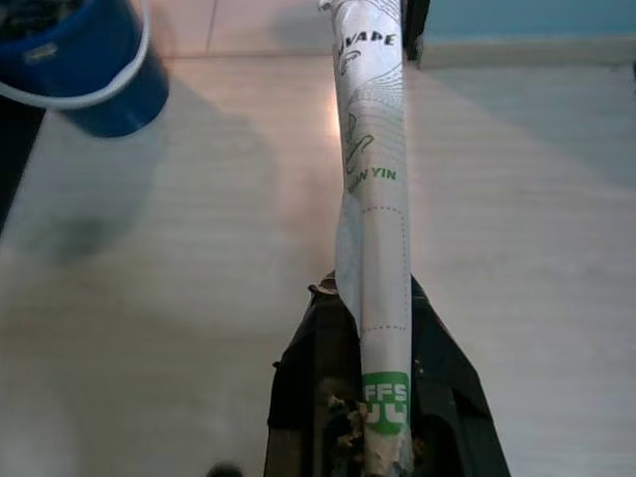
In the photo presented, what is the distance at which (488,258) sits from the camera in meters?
0.663

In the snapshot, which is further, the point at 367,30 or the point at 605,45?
the point at 605,45

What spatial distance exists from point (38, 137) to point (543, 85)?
101.3 cm

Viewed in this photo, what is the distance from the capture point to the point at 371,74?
0.081 metres

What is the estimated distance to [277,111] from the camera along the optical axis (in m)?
0.830

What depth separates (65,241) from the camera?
0.807 metres

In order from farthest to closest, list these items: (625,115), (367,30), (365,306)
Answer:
1. (625,115)
2. (367,30)
3. (365,306)

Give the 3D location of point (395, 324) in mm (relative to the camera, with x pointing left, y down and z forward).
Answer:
(-11, 13, 62)

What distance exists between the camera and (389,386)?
0.060m

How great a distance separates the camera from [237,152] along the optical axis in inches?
31.83

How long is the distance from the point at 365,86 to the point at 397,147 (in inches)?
0.63

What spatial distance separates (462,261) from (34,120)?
87.5 centimetres

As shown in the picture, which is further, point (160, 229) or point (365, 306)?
point (160, 229)

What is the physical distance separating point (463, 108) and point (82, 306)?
2.649 feet

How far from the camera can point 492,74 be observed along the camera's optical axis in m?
0.820

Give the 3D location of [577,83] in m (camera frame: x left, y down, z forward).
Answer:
(-0.502, -0.300, 0.798)

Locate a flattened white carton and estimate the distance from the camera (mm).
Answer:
(372,166), 68 mm

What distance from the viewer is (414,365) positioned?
0.206 ft
